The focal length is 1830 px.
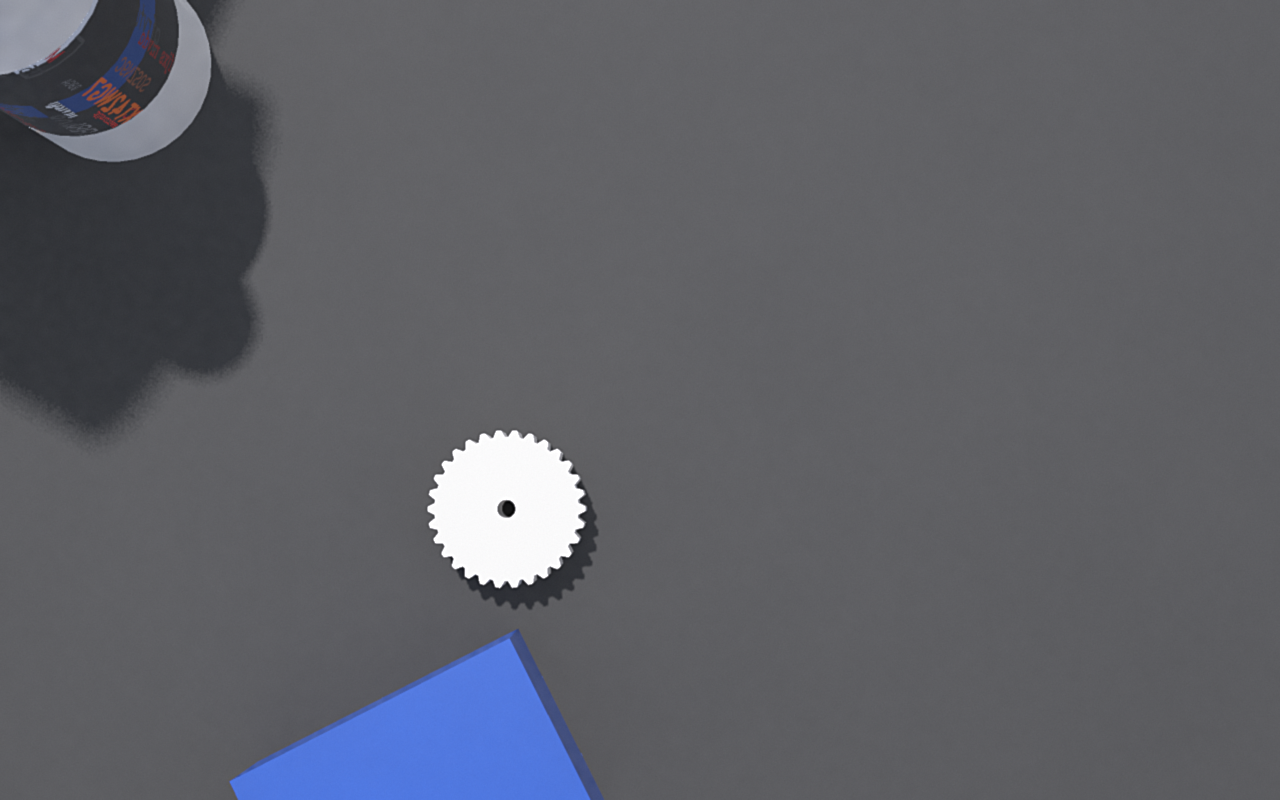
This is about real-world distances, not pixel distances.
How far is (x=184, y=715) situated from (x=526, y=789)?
11.4cm

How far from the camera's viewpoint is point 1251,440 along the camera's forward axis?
562mm

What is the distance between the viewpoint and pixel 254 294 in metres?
0.56

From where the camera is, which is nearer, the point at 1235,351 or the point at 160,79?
the point at 160,79

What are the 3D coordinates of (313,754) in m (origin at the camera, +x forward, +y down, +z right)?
(0.518, 0.100, -0.092)

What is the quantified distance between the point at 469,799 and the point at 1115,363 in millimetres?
235

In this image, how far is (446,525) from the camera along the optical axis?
1.771 ft

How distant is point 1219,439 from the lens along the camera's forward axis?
0.56 m

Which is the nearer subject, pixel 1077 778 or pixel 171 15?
pixel 171 15

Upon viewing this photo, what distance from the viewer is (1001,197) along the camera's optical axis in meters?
0.57

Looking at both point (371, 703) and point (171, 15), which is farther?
point (371, 703)

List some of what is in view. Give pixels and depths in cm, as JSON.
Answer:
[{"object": "gear", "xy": [484, 520], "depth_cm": 54.0}]

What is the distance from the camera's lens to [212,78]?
567mm

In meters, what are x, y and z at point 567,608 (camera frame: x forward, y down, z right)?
(0.559, 0.064, -0.022)

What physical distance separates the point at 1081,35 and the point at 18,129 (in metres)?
0.33

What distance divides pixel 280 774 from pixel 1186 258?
31.2 cm

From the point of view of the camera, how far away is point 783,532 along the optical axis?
1.837 feet

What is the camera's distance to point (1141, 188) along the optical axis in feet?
1.86
